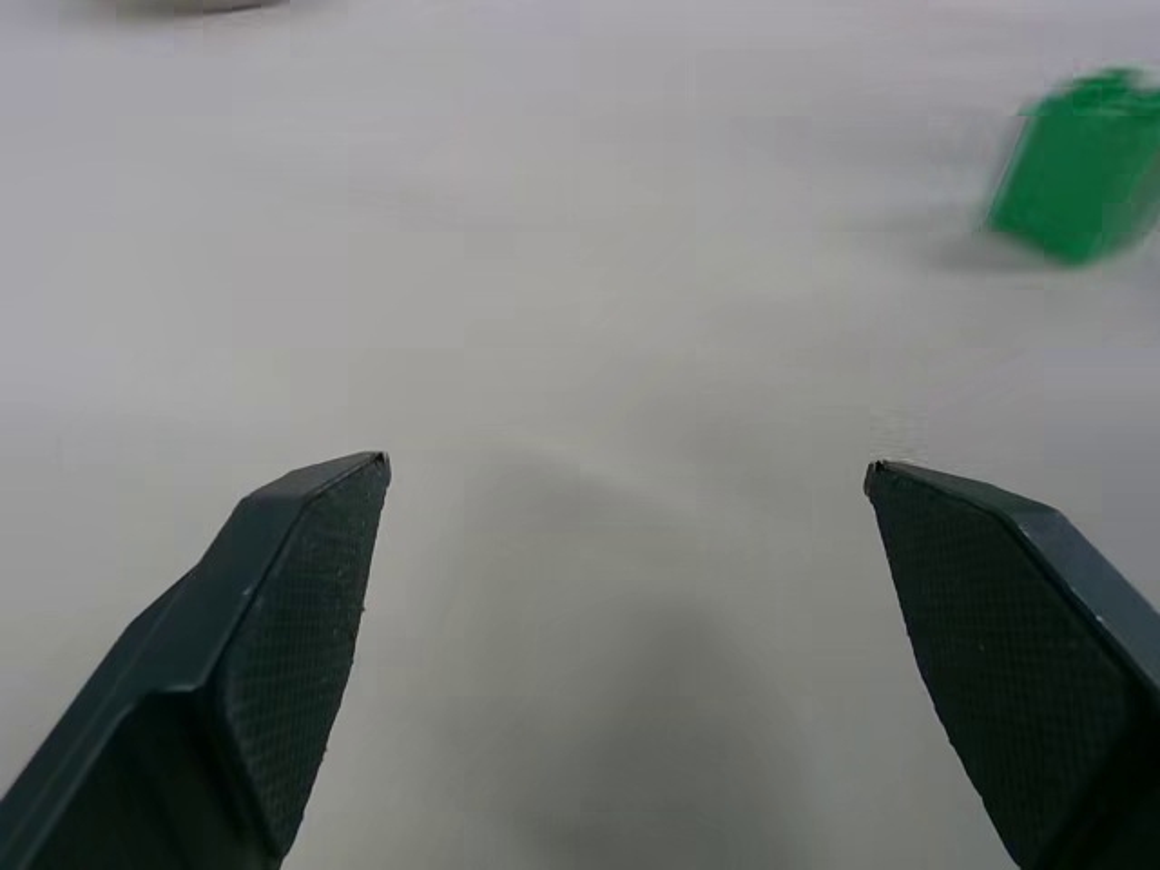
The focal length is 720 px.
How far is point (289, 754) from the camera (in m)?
0.066
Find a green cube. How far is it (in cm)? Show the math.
Pixel: (1077, 194)
Endpoints: (1057, 259), (1128, 70)
Apparent size = √((1128 - 1057)² + (259 - 70)²) = 202 px
Actual size ≈ 5.3 cm
Distance from the camera = focal length · actual size / apparent size = 720 · 5.3 / 202 = 18.9 cm
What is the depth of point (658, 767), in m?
0.093
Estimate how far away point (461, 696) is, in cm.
9.7
